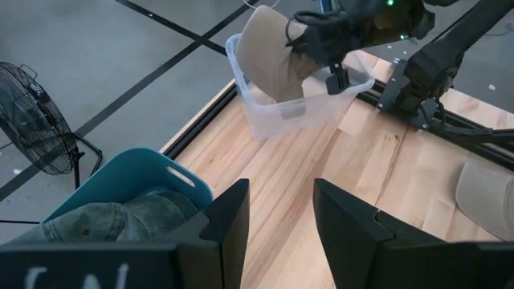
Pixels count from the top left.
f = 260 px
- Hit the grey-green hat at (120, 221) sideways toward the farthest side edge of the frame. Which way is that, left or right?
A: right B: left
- A: right
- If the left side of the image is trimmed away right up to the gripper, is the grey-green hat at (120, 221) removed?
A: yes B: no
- A: yes
